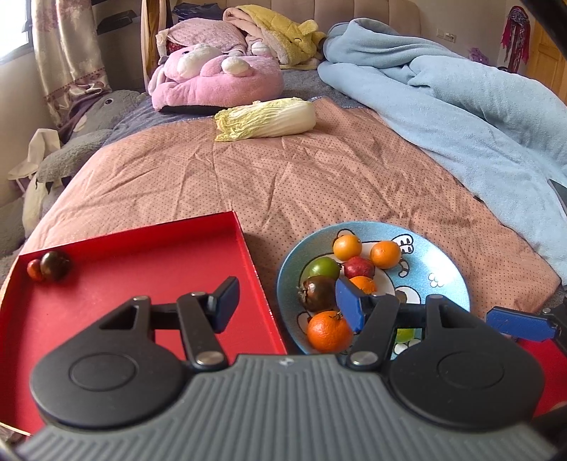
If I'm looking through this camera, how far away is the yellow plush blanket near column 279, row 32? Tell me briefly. Roughly 39.4 inches.
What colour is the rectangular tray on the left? red
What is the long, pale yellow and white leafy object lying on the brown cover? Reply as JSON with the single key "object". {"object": "napa cabbage"}
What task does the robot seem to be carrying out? moving fruit and vegetables between containers
